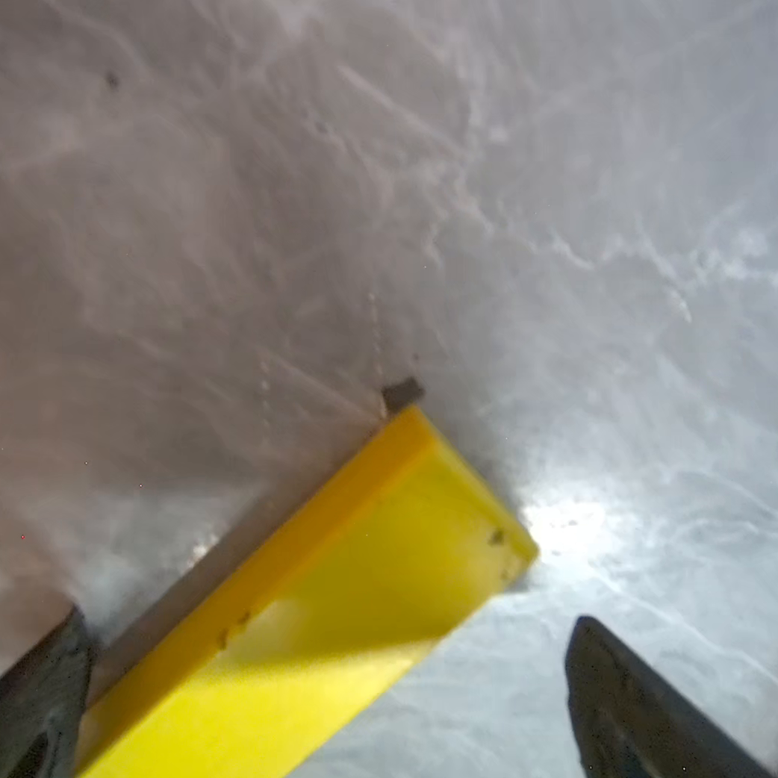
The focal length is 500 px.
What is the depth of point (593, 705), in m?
0.088
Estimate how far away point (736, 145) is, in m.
0.081
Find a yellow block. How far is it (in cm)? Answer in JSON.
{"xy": [396, 552], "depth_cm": 8.1}
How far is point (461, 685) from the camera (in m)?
0.110
